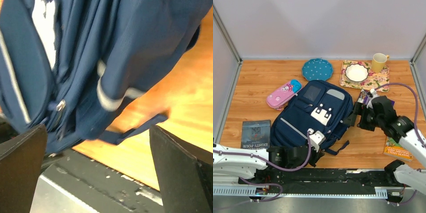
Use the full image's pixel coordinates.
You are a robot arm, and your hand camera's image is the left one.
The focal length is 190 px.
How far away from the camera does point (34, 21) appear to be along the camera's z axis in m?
0.27

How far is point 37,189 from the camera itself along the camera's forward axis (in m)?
0.52

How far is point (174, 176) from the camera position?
100 mm

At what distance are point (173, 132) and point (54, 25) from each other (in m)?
0.22

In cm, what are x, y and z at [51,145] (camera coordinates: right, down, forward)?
(-8.3, 5.8, 28.2)

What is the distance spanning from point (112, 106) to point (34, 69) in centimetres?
17.0

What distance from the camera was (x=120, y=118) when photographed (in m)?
0.32

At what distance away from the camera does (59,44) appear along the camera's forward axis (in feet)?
0.74

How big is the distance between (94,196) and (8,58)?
0.33 meters

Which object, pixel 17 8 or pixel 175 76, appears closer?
pixel 175 76

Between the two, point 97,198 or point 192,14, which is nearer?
point 192,14

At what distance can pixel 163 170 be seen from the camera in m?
0.12

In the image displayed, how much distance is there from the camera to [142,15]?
0.442ft

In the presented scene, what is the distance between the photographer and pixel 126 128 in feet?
1.05

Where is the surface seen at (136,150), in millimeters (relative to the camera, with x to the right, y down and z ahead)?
(50, 73, 321)

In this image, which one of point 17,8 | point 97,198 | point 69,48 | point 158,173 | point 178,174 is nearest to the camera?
point 178,174

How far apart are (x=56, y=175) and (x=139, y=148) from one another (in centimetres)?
24.7

